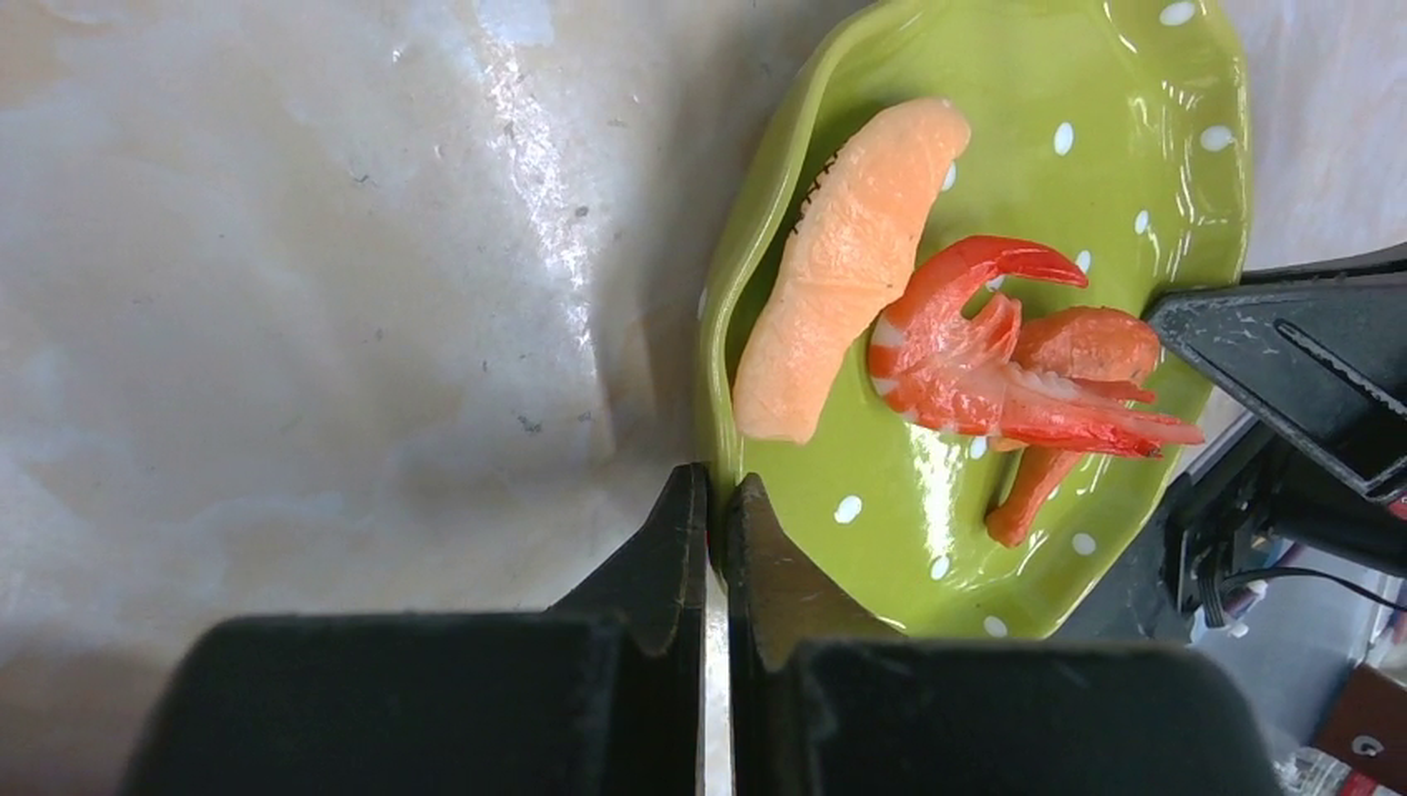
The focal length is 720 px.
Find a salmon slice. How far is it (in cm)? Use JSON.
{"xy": [848, 264], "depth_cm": 13.7}
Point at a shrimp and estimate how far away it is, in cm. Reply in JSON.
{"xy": [996, 373], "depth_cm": 15.9}
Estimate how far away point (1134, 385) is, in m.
0.17
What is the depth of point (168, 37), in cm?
9.0
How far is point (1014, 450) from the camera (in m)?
0.20
